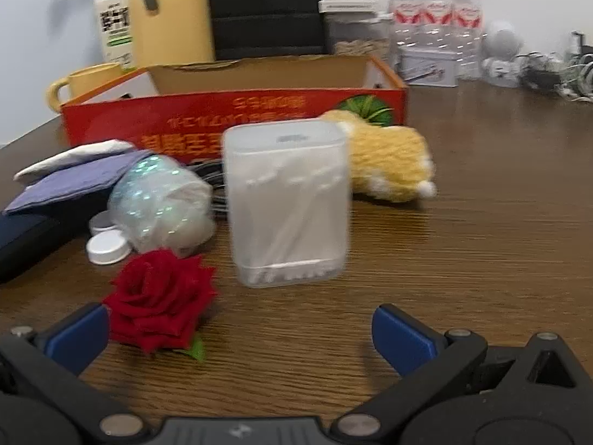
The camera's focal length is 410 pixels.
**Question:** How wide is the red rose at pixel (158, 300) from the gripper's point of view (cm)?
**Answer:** About 4.5 centimetres, judging by the image.

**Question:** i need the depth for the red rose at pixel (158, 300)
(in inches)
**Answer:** Maybe 7.1 inches.

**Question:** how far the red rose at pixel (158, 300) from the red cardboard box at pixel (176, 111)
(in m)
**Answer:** Just about 0.215 metres.

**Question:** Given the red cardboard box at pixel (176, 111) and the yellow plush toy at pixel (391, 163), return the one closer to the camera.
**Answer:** Going with the yellow plush toy.

